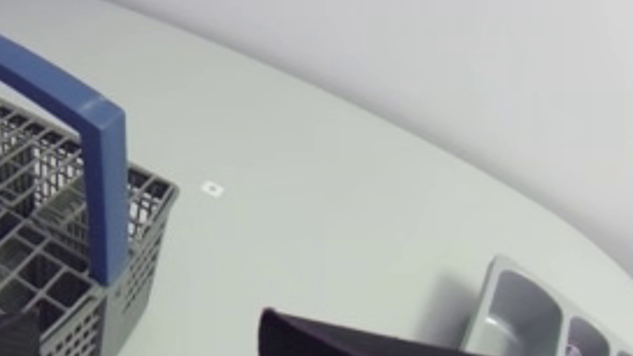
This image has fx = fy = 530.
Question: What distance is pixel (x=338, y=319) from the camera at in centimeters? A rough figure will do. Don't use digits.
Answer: forty-two centimetres

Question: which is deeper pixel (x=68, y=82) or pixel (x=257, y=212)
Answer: pixel (x=257, y=212)

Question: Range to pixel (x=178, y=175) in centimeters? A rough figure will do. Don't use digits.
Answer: forty-eight centimetres

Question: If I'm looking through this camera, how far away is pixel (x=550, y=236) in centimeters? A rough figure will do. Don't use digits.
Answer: sixty-two centimetres

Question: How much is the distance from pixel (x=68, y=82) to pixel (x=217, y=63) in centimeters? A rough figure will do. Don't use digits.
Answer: forty-nine centimetres

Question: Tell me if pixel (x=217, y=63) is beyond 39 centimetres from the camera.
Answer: yes

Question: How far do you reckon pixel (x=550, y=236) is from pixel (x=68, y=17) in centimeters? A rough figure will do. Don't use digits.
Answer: sixty-nine centimetres

